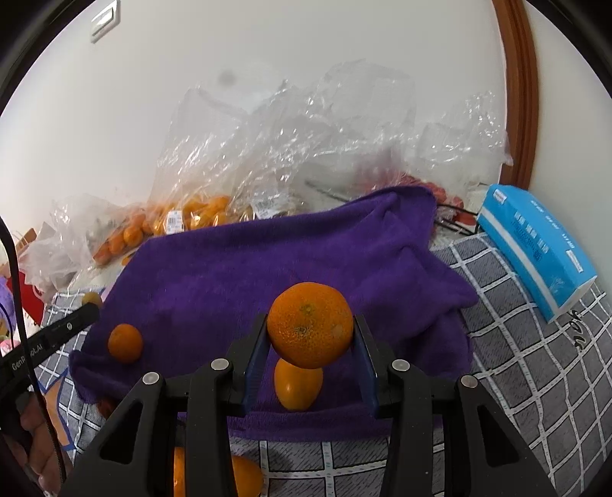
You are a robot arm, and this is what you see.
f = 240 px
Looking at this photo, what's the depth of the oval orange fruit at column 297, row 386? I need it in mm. Approx. 126 millimeters.
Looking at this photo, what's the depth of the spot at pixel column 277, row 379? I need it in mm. Approx. 132 millimeters.
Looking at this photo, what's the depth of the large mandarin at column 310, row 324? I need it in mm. Approx. 95 millimeters.
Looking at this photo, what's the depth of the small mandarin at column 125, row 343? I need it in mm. Approx. 157 millimeters.
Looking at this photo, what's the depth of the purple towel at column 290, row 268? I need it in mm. Approx. 239 millimeters.
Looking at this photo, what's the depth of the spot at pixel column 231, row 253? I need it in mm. Approx. 268 millimeters.
